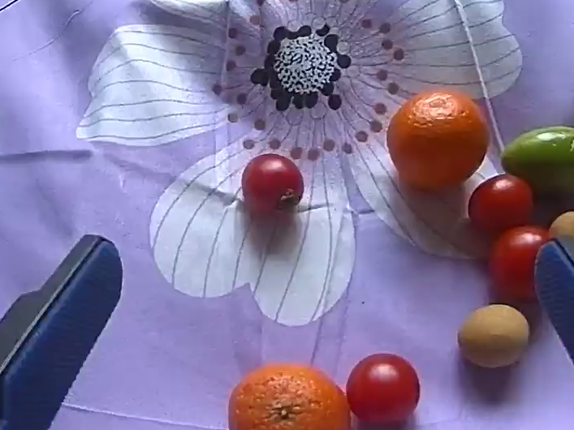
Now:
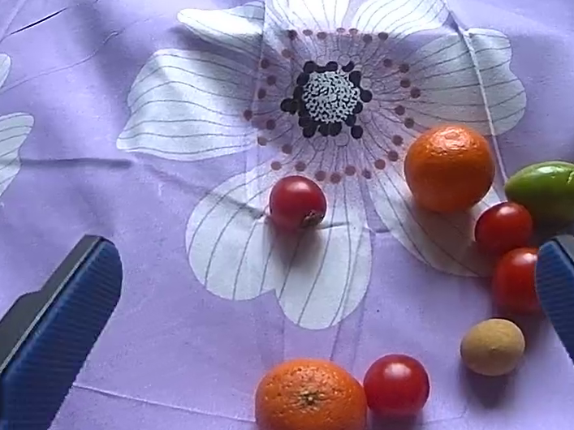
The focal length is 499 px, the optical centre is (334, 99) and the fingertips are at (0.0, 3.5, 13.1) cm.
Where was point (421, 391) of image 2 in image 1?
[411, 394]
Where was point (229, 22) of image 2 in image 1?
out of view
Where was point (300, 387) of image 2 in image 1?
[273, 399]
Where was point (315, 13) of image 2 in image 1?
out of view
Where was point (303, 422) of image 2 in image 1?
out of view
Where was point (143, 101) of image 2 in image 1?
[103, 83]
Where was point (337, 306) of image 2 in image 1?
[318, 298]
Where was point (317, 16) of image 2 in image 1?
out of view
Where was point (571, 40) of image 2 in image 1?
out of view
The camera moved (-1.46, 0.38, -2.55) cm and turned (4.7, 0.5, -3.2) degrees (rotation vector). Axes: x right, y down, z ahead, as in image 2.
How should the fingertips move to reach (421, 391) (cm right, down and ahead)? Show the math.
In image 1: (411, 394)
Lens distortion: large, but it has little effect on this depth
With the camera's turn undone = (411, 394) rotated by (-4.7, -0.5, 3.2) degrees = (392, 456)
Parallax in y = 456 - 391 = 65 px
Pixels from centre = 456 - 99 = 357 px
Depth = (focal length · move down - pixels from centre · move ahead) / parallax = (499 · 0.38 - 357 · (-2.55)) / 65 = (189.62 - (-910.35)) / 65 = 1099.97 / 65 = 16.9 cm
Right of the camera ≈ 3.4 cm
Down from the camera ≈ 11.5 cm
Offset = (right, down, depth) - fingertips = (3.4, 11.5, 16.9) - (0.0, 3.5, 13.1) = (3.4, 8.0, 3.8) cm
Is that point where the fingertips would close? no
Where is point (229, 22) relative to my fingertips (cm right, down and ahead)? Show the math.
In image 1: out of view, so can't triangulate
Depth ≈ 31.2 cm
Right of the camera ≈ -6.8 cm
Down from the camera ≈ -4.9 cm
Offset = (right, down, depth) - fingertips = (-6.8, -4.9, 31.2) - (0.0, 3.5, 13.1) = (-6.8, -8.4, 18.1) cm
Is that point where the fingertips would close? no
